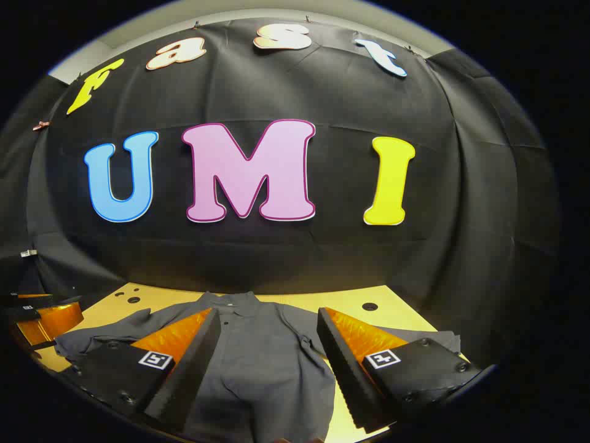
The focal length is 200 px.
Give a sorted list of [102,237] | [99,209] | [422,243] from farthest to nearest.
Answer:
[422,243]
[102,237]
[99,209]

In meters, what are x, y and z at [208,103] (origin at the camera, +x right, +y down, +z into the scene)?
(-0.215, -0.361, 0.400)

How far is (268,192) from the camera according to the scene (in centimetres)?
50.0

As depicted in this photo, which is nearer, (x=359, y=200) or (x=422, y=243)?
(x=359, y=200)

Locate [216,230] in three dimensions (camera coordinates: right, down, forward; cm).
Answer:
(-21.8, 2.8, 51.6)

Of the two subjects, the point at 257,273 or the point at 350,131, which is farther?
the point at 257,273

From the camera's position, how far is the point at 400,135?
0.522 meters

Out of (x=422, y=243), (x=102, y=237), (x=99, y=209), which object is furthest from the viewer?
(x=422, y=243)

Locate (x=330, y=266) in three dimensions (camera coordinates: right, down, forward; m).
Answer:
(0.119, 0.163, 0.626)

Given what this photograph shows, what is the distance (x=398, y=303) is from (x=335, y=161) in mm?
549

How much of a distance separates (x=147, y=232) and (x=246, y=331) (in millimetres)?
446

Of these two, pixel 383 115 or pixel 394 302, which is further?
pixel 394 302

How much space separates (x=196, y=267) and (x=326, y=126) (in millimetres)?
628

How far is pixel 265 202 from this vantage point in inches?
19.92

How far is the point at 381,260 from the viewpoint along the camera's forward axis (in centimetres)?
65.3

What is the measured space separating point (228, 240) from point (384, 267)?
21.93 inches

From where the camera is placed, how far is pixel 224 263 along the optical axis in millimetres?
572

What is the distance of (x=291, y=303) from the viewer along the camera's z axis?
0.608 m

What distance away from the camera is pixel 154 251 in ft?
1.714

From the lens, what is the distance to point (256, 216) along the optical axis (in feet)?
1.700

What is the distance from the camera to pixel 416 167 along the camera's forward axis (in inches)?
22.21

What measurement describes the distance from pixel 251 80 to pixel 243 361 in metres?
0.784

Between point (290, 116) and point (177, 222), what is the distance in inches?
17.90
